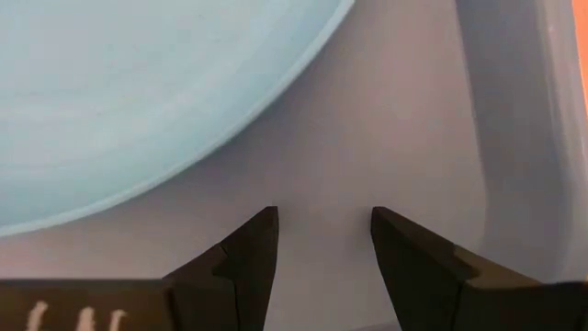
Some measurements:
whats closer to the camera the surface at (238, 240) or the surface at (362, 142)
I'd say the surface at (238, 240).
What's the depth of the tray floor seen at (386, 157) in this frame in cm?
That's 11.1 cm.
Does the surface at (357, 91) lie beyond 20 cm of the camera? Yes or no?
no
